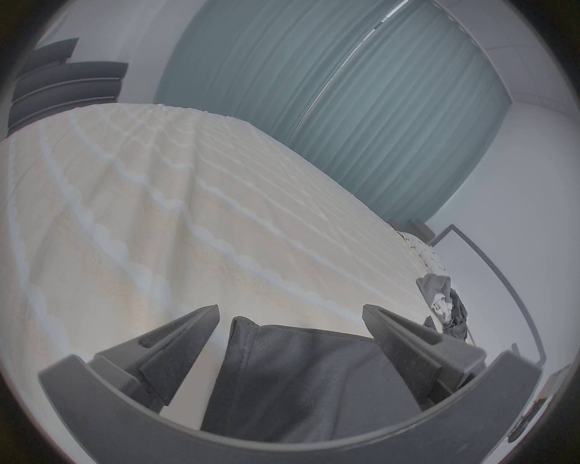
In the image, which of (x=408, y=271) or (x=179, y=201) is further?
(x=408, y=271)

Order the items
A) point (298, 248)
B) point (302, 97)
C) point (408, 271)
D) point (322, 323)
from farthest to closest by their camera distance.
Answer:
point (302, 97) → point (408, 271) → point (298, 248) → point (322, 323)

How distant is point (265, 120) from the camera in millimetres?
1213

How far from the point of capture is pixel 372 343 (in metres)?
0.153

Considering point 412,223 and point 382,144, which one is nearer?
point 382,144

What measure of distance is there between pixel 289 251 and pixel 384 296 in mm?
226

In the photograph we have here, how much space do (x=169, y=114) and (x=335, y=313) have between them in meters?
0.625

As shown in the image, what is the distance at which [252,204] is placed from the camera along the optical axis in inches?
9.21

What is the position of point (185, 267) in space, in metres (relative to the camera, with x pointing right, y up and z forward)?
(-0.084, -0.029, 0.112)

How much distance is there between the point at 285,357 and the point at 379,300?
230mm

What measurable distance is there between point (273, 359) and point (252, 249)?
0.110 metres

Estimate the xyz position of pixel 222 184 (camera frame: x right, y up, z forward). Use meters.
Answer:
(-0.101, 0.075, 0.227)

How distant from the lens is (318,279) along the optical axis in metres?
0.198

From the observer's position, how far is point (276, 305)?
138 millimetres

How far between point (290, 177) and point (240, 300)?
1.329 ft

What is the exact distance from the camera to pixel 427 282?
47.9 centimetres

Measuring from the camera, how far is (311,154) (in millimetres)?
1324

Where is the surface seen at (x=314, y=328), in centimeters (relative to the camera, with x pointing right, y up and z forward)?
(2.7, -9.6, 14.1)

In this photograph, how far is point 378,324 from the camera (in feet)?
0.220

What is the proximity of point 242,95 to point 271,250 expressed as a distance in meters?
1.607

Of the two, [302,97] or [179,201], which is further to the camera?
[302,97]

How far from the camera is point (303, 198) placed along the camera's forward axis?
1.266 feet

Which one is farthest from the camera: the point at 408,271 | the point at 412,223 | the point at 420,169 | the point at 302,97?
the point at 412,223
